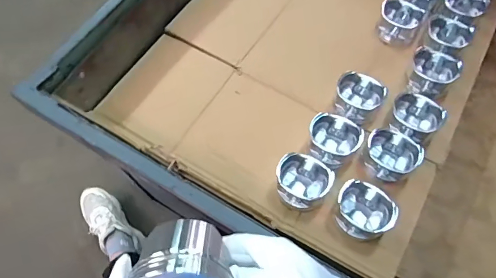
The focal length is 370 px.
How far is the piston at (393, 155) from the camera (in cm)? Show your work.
Endpoints: (362, 154), (424, 154)
Actual span ≈ 9.1 cm
Apparent span = 424 - 362 = 62 px
Distance from the camera = focal length · actual span / apparent span = 370 · 9.1 / 62 = 54.3 cm
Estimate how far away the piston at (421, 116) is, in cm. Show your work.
Endpoints: (393, 102), (441, 127)
Actual span ≈ 8.4 cm
Apparent span = √((441 - 393)² + (127 - 102)²) = 54 px
Distance from the camera = focal length · actual span / apparent span = 370 · 8.4 / 54 = 57.6 cm
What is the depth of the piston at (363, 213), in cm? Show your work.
Endpoints: (337, 209), (399, 209)
Actual span ≈ 8.5 cm
Apparent span = 399 - 337 = 62 px
Distance from the camera = focal length · actual span / apparent span = 370 · 8.5 / 62 = 50.7 cm
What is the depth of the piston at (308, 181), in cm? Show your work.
Endpoints: (276, 177), (335, 177)
Actual span ≈ 8.5 cm
Apparent span = 335 - 276 = 59 px
Distance from the camera = focal length · actual span / apparent span = 370 · 8.5 / 59 = 53.3 cm
